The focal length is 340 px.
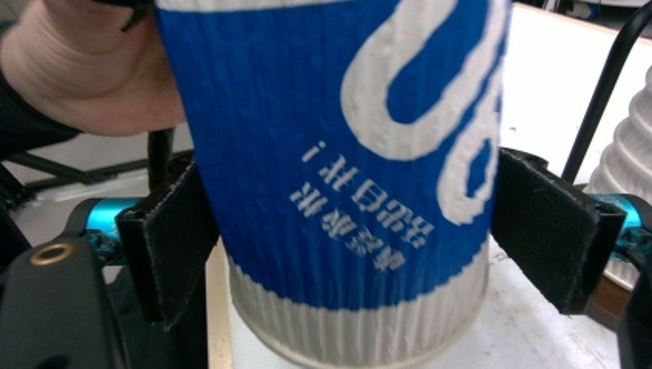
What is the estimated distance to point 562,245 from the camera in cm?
7.5

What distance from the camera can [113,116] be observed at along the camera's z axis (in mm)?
169

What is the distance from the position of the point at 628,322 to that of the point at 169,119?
7.49 inches

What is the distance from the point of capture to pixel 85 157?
1657 millimetres

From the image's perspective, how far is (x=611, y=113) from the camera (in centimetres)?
29.8

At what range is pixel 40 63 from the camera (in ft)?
0.456

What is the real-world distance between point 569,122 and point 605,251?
0.284 meters

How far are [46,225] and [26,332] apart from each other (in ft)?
5.560

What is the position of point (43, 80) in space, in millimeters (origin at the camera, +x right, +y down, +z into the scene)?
(-124, -45, 146)

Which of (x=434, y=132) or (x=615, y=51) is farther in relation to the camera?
(x=615, y=51)

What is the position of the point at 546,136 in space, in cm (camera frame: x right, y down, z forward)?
(18.8, -4.1, 28.2)

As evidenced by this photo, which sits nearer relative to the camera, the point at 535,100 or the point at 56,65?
the point at 56,65

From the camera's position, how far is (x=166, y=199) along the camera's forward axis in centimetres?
7.3

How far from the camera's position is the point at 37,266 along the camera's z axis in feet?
0.192

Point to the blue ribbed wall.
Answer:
(331, 154)

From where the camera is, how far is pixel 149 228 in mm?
66

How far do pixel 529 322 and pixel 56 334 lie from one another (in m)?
0.193

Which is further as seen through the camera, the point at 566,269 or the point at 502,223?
the point at 502,223
